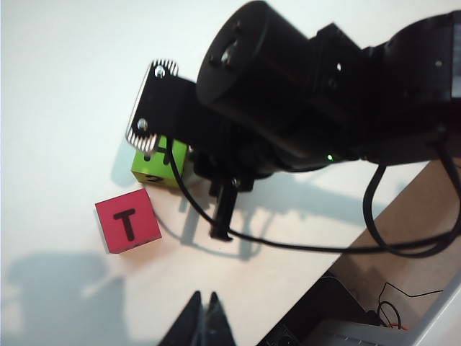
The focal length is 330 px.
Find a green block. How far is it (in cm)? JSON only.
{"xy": [155, 171], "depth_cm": 34.5}
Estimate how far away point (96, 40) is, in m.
0.424
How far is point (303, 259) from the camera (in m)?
0.397
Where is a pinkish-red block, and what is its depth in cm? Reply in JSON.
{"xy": [127, 216], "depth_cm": 32.8}
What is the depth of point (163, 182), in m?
0.372
